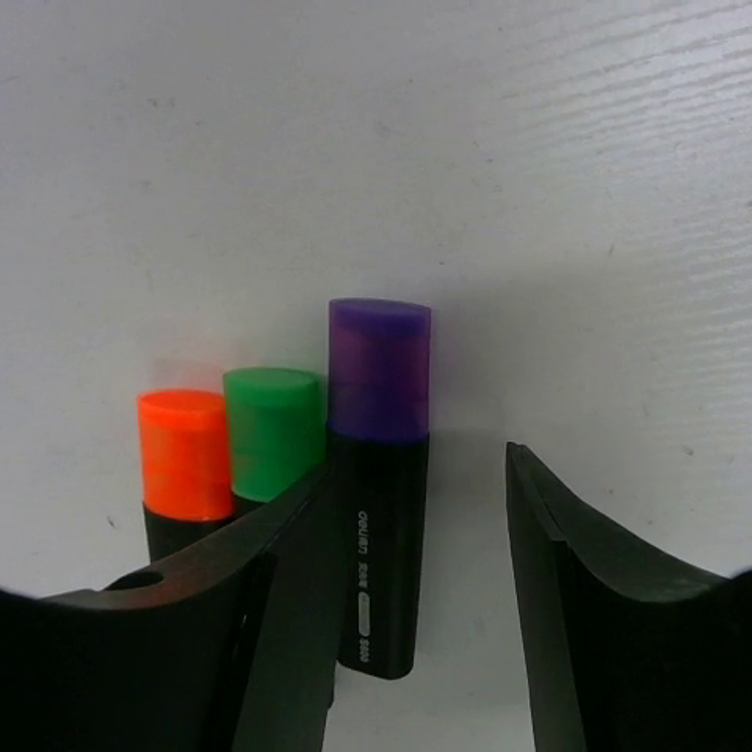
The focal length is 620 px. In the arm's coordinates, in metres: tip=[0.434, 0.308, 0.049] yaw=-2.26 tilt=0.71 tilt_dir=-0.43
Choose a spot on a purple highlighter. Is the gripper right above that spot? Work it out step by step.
Purple highlighter: at (376, 517)
Going straight down, the gripper lands at: (446, 444)
Gap right in the picture ~ -0.016 m
Gap up in the picture ~ -0.016 m
Picture right, in the arm's axes = (cos(yaw), sin(yaw)) = (cos(-2.26), sin(-2.26)) = (-0.636, -0.772)
Picture up, in the arm's axes = (-sin(yaw), cos(yaw)) = (0.772, -0.636)
Move = gap right * picture right + gap up * picture up = -0.016 * (-0.636, -0.772) + (-0.016) * (0.772, -0.636) = (-0.002, 0.023) m
Target = tip + move = (0.434, 0.308) + (-0.002, 0.023) = (0.432, 0.331) m
Distance to move = sqrt((-0.002)**2 + 0.023**2) = 0.023 m
Lined up (within 0.02 m)? 0.023 >= 0.02, so no
